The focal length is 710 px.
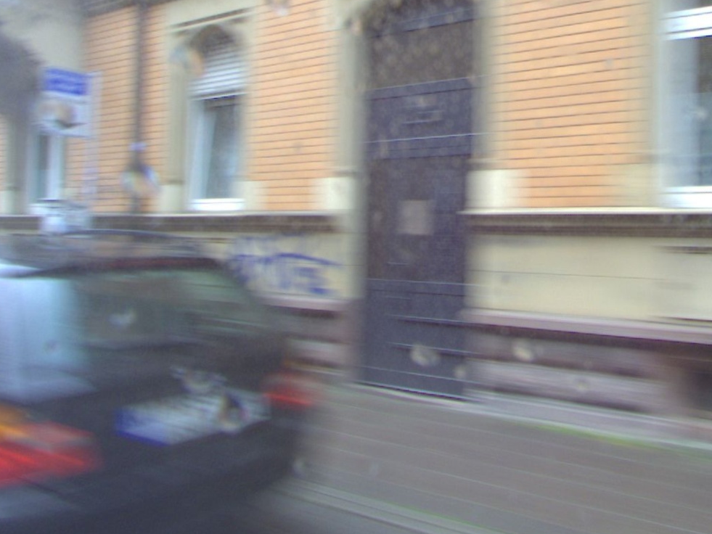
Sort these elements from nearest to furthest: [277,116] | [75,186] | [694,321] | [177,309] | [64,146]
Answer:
[177,309] < [694,321] < [277,116] < [75,186] < [64,146]

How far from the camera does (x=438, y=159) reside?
638 cm

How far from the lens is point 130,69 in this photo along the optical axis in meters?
8.94

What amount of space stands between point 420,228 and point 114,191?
4357 millimetres

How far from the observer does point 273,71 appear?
24.5 feet

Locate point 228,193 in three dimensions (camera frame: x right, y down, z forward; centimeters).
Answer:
(-150, -86, 892)

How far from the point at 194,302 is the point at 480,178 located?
2629mm

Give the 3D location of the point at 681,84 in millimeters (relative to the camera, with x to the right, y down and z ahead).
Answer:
(2390, -1285, 4873)

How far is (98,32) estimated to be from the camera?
30.9 ft

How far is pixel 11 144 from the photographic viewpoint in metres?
10.9

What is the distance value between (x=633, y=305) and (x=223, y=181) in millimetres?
5665

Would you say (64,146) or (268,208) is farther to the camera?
(64,146)

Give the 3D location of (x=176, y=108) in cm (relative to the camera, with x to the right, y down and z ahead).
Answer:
(-203, -177, 862)

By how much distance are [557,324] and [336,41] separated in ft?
11.3

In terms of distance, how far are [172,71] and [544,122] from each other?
16.1ft

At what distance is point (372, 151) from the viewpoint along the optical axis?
6839 mm

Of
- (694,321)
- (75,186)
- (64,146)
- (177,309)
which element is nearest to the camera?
(177,309)

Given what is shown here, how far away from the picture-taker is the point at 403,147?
6.53 metres

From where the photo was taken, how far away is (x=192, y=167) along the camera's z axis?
8763 millimetres

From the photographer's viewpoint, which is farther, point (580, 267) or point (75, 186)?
point (75, 186)

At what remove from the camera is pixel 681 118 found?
4912 millimetres

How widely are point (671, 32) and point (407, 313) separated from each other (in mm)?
3250
